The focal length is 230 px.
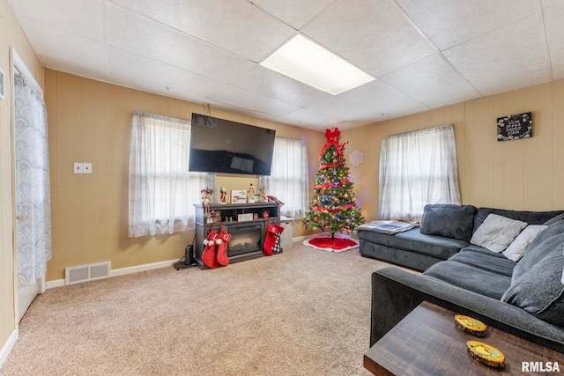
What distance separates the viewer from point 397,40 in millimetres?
2053

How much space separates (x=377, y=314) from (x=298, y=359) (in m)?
0.59

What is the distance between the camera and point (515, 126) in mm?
3018

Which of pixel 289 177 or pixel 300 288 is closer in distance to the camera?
pixel 300 288

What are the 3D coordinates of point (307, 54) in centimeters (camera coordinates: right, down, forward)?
(26, -141, 245)

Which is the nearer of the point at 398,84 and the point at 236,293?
the point at 236,293

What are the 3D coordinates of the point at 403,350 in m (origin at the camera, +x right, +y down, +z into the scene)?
(0.41, 0.54, 0.78)

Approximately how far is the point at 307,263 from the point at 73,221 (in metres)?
2.97

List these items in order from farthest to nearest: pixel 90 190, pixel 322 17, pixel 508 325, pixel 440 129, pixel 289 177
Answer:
pixel 289 177 > pixel 440 129 > pixel 90 190 > pixel 322 17 > pixel 508 325

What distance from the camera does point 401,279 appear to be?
1.37 m

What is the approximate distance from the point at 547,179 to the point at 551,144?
41cm

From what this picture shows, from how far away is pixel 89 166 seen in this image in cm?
279

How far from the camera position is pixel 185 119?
3469 millimetres

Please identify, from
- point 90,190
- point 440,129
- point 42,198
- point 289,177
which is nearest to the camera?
point 42,198

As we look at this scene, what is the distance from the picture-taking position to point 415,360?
73cm

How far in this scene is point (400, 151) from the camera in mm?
4133

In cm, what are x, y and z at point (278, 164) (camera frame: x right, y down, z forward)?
(-6, -46, 452)

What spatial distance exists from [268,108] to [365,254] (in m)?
2.81

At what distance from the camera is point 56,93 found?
2.61 m

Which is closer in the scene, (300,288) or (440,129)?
(300,288)

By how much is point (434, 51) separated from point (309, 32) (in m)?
1.23

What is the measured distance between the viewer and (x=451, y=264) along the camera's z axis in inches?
82.5

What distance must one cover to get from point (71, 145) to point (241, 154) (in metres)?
2.13
